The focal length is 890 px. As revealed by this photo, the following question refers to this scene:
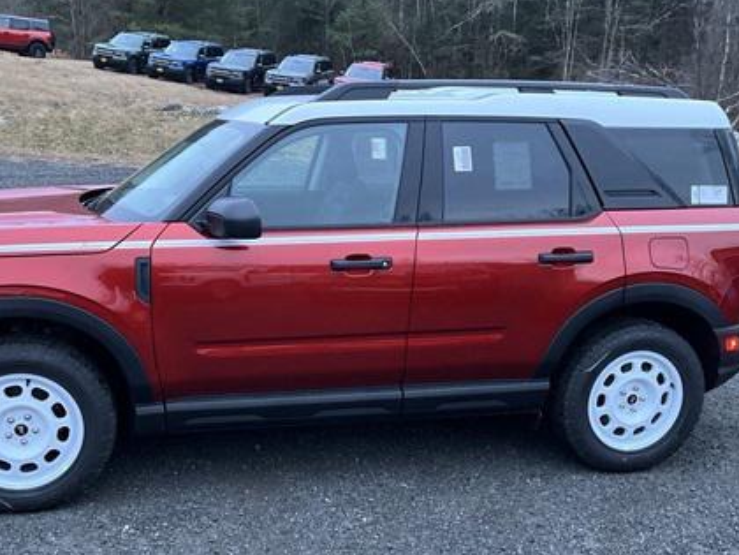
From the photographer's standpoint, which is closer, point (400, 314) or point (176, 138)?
point (400, 314)

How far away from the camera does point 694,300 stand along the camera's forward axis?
14.7ft

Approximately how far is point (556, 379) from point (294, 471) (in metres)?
1.37

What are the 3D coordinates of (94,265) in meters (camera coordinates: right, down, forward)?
(-1.17, -0.05, 3.71)

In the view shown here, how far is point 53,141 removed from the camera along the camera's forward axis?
20.5 metres

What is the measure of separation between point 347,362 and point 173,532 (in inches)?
41.9

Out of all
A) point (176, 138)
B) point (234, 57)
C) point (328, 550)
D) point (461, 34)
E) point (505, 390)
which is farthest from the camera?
point (461, 34)

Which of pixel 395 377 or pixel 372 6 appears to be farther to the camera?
pixel 372 6

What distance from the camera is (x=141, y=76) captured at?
35.6m

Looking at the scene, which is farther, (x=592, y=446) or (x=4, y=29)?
(x=4, y=29)

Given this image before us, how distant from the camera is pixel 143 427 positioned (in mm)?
3879

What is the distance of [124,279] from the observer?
3.74 m

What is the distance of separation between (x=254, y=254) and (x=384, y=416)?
3.27 feet

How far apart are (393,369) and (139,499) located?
50.9 inches

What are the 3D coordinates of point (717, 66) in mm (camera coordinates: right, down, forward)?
(15011, -9156, 40230)

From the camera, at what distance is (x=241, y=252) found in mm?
3848

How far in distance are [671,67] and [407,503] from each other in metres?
46.9

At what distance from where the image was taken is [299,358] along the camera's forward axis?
398 centimetres

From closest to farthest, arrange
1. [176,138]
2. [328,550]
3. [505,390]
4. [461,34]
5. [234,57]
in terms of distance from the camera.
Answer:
[328,550] < [505,390] < [176,138] < [234,57] < [461,34]

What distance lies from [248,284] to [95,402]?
0.83 metres

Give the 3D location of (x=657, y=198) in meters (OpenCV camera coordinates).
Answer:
(1.40, -0.39, 4.51)

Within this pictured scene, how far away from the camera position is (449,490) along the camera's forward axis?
4.18 m

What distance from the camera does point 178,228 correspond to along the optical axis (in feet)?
12.6
